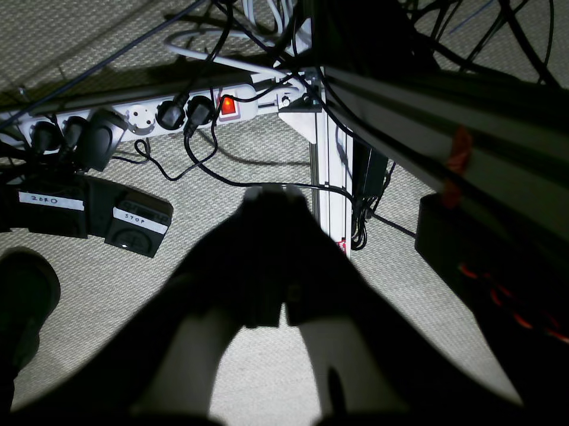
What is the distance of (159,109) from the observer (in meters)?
0.44

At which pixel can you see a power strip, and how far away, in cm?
(144, 119), 44.7 cm

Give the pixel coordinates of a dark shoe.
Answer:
(16,296)

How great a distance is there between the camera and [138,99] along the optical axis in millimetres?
437

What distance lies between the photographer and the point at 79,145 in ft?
1.41

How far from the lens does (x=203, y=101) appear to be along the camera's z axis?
1.442 feet

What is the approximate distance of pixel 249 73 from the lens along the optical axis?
433 millimetres
